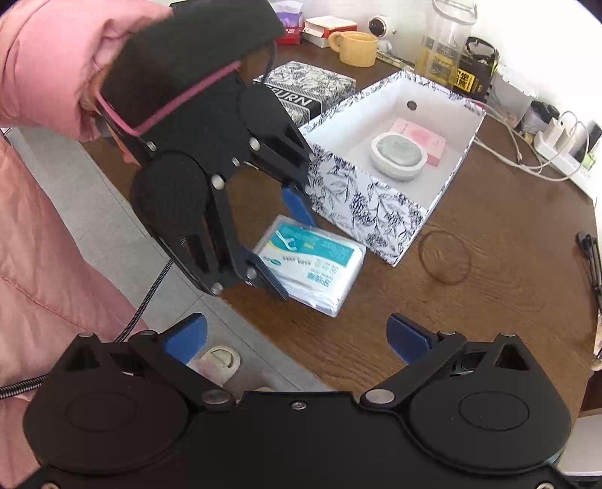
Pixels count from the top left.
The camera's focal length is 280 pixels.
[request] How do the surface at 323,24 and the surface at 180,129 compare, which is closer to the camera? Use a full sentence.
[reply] For the surface at 323,24 versus the surface at 180,129, closer to the camera is the surface at 180,129.
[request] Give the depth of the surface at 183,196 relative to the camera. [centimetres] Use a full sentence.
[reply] From the viewpoint of this photo, the surface at 183,196 is 14.1 centimetres away.
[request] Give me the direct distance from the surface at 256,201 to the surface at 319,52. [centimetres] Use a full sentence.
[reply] The surface at 256,201 and the surface at 319,52 sit about 56.6 centimetres from each other.
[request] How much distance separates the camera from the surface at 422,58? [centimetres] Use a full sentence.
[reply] The camera is separated from the surface at 422,58 by 47.6 centimetres.
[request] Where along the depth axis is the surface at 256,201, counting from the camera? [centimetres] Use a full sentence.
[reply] The surface at 256,201 is at a depth of 35.7 centimetres.
